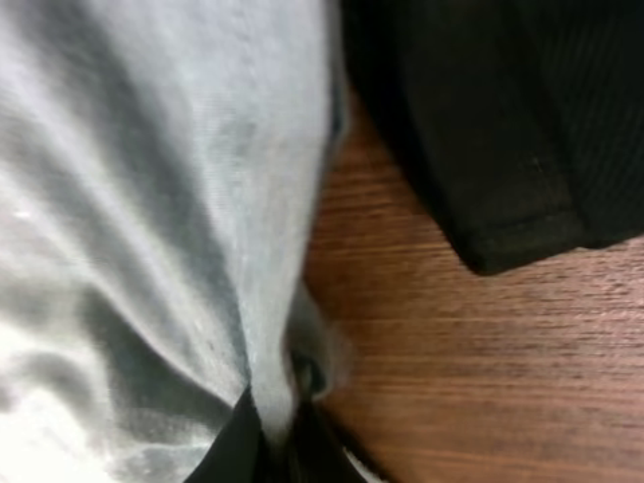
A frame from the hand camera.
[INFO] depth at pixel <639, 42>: 6 cm
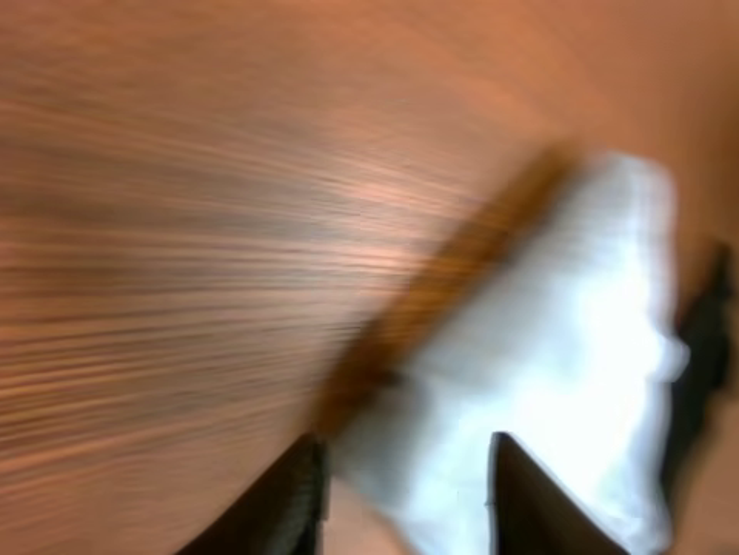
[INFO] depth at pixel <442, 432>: 15 cm
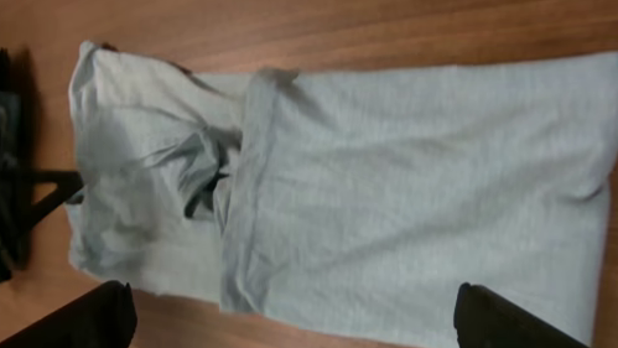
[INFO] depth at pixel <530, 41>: 22 cm
